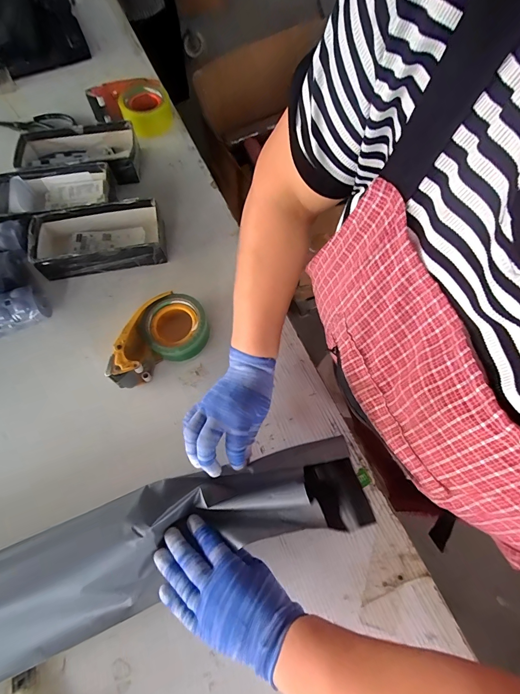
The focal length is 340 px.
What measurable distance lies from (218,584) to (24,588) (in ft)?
0.73

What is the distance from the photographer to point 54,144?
71.0cm

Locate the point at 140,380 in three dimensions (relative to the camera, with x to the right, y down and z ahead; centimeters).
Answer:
(-18.2, 5.1, 50.6)

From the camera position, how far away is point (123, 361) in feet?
1.53

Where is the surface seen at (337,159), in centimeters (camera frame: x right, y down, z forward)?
(6.6, -16.1, 29.0)

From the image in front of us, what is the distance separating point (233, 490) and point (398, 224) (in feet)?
1.11

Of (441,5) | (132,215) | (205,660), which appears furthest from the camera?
(132,215)

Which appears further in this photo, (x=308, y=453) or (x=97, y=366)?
(x=97, y=366)

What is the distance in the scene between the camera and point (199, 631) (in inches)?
13.55

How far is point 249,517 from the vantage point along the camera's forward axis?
39.9 centimetres

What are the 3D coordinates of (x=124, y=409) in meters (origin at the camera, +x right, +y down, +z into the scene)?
(-0.218, 0.100, 0.536)

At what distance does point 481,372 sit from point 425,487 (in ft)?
0.34

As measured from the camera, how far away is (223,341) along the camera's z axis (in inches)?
21.47

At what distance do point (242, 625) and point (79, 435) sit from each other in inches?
14.01

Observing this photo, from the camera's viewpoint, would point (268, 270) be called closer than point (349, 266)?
No

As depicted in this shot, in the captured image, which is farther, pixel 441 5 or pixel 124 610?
pixel 124 610

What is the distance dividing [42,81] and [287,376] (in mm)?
1024

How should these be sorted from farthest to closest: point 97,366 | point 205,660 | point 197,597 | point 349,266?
point 97,366, point 205,660, point 197,597, point 349,266

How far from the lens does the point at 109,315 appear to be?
55.9 cm

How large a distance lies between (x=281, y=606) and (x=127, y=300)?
0.48 meters

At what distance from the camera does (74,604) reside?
0.37 meters

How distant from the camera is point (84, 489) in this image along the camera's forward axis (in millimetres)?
515

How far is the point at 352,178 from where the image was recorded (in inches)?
11.87
